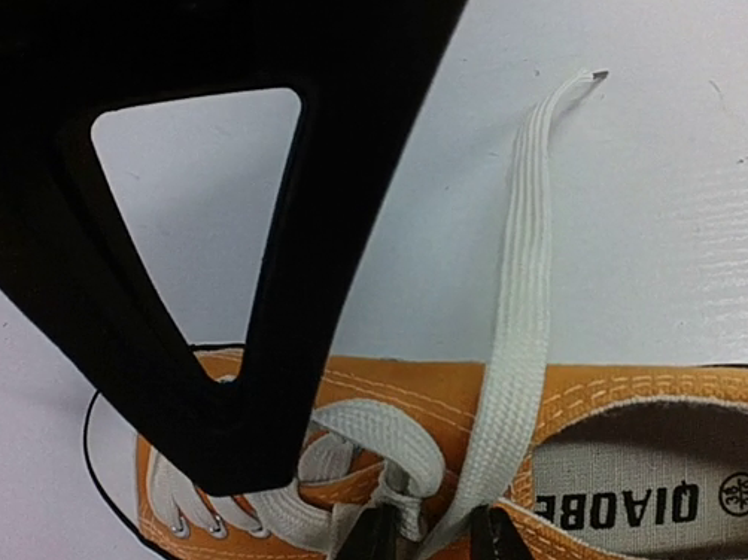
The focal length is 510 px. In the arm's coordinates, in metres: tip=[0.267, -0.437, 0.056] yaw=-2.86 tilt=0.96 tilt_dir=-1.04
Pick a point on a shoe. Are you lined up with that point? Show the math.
Shoe: pixel (681, 499)
Spot straight below the gripper: (439, 524)
Offset right in the picture ≈ 0.052 m
Offset up in the picture ≈ 0.001 m
Picture right, in the arm's axes = (cos(yaw), sin(yaw)) = (cos(-2.86), sin(-2.86)) = (-0.961, -0.278)
Picture up, in the arm's axes = (-sin(yaw), cos(yaw)) = (0.278, -0.961)
Move = offset right * picture right + offset up * picture up = 0.052 * (-0.961, -0.278) + 0.001 * (0.278, -0.961) = (-0.050, -0.015) m
New position = tip + move = (0.267, -0.437) + (-0.050, -0.015) = (0.217, -0.452) m
Distance to move = sqrt((-0.050)^2 + (-0.015)^2) = 0.052 m
Lined up (within 0.02 m)? 0.052 >= 0.02, so no
